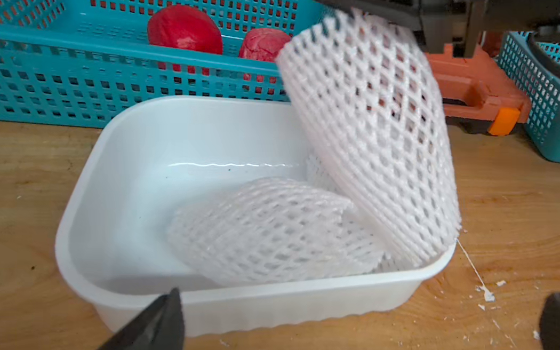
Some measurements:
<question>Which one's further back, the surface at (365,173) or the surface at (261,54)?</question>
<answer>surface at (261,54)</answer>
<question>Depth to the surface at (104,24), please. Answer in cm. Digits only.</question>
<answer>47.6</answer>
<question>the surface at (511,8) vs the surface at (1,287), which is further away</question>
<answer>surface at (1,287)</answer>
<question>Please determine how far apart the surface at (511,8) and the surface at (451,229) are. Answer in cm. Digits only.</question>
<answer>14.1</answer>
